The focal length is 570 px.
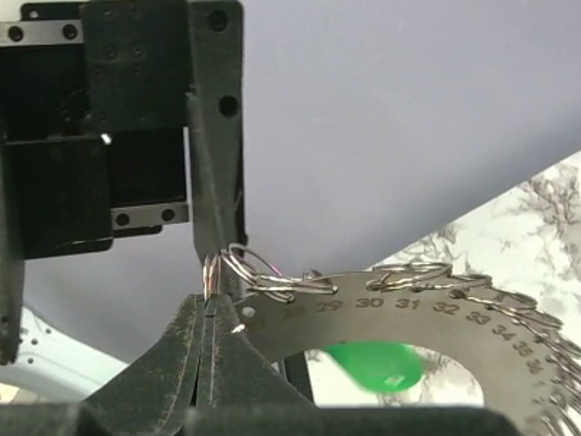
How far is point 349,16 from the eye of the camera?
0.654 metres

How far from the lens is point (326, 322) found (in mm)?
167

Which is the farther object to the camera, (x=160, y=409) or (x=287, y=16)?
(x=287, y=16)

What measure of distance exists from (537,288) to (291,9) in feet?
1.311

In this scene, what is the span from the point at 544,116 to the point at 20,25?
2.255ft

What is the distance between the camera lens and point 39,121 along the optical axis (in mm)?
221

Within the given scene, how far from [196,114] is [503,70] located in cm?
59.6

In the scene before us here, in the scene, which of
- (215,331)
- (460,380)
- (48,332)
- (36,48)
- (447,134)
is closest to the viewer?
(215,331)

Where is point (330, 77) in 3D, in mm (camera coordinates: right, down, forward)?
(47, -167, 687)

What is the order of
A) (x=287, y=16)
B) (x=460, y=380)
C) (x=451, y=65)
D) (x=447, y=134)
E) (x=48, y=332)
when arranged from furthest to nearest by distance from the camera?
(x=447, y=134) > (x=451, y=65) > (x=287, y=16) > (x=460, y=380) > (x=48, y=332)

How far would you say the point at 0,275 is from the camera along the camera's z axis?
0.164 m

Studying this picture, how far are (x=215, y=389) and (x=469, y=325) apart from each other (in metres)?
0.111

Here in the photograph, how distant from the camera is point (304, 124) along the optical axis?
2.343 ft

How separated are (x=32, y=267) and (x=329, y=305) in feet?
2.369

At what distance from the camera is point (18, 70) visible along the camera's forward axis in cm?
21.2

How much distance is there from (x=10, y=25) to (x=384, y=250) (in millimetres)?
674

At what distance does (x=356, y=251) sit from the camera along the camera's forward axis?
81.9cm

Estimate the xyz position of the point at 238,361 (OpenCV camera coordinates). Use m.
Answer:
(-0.009, 0.025, 0.096)

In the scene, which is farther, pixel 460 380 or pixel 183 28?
pixel 460 380

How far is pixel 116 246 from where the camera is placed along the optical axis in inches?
30.60

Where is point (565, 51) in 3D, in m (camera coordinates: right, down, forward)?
(0.324, -0.197, 0.707)

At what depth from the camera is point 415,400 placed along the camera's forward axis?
592 mm
